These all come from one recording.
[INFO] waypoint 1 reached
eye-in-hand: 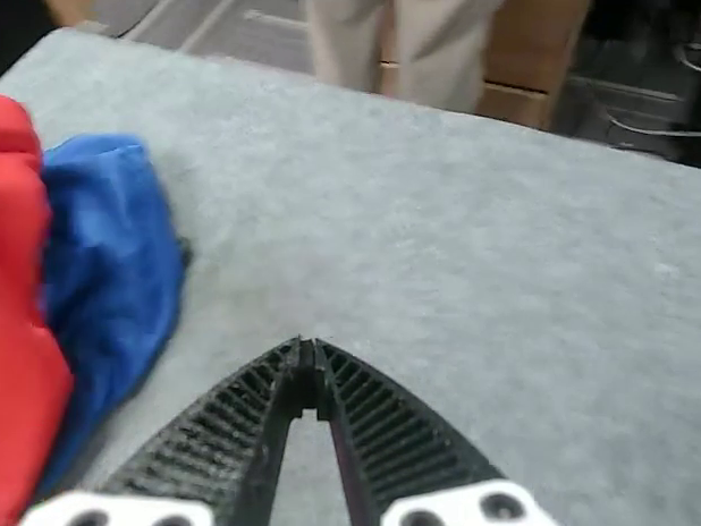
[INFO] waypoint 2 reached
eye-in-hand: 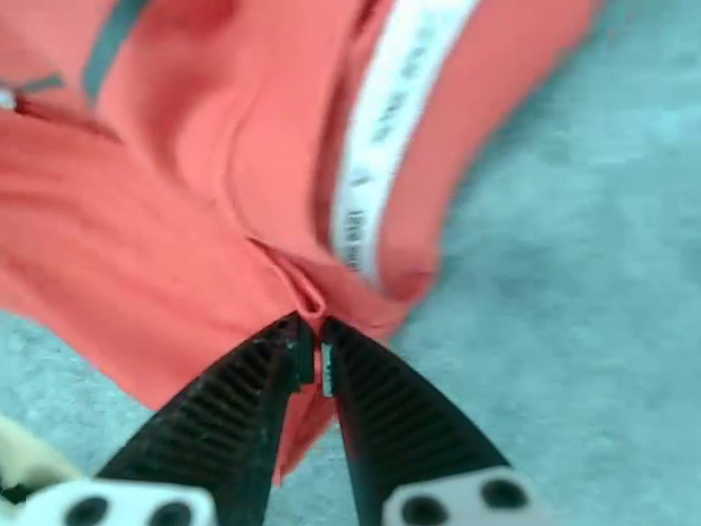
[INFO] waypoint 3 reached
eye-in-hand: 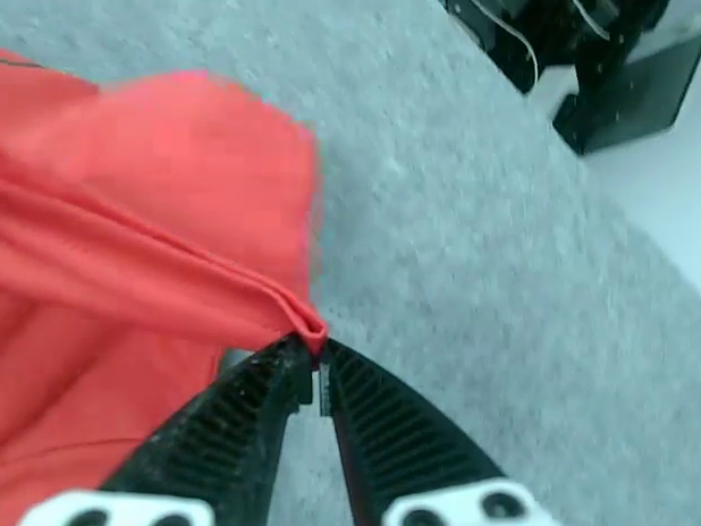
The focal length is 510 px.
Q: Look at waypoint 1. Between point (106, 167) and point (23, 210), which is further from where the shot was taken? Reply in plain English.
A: Point (106, 167) sits farther back.
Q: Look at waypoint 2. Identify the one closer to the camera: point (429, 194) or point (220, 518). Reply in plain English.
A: Point (220, 518), I think.
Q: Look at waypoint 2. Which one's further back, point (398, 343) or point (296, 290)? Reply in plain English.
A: It would be point (398, 343).
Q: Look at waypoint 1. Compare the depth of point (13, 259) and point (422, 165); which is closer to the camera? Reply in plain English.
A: That's point (13, 259).
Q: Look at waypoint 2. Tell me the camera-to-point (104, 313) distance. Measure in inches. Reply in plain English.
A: Maybe 6.5 inches.
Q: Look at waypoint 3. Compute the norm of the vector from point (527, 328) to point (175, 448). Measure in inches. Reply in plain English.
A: Straight line: 10.9 inches.
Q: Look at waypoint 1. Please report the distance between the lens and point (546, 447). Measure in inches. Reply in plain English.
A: Approximately 13.1 inches.
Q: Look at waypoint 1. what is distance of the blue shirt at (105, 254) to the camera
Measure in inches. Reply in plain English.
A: It's about 14.9 inches away.
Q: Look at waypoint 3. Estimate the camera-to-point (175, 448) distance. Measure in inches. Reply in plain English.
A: It's 3.5 inches away.
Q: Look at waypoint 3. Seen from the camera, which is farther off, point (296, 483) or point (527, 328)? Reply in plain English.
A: Farther: point (527, 328)
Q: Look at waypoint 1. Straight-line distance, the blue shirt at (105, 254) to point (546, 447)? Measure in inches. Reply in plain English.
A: It's about 13.1 inches.
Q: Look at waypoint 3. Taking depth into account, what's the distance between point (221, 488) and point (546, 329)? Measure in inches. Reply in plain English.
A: Around 11.4 inches.
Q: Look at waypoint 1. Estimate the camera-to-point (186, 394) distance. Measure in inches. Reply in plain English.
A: Somewhere near 15.4 inches.
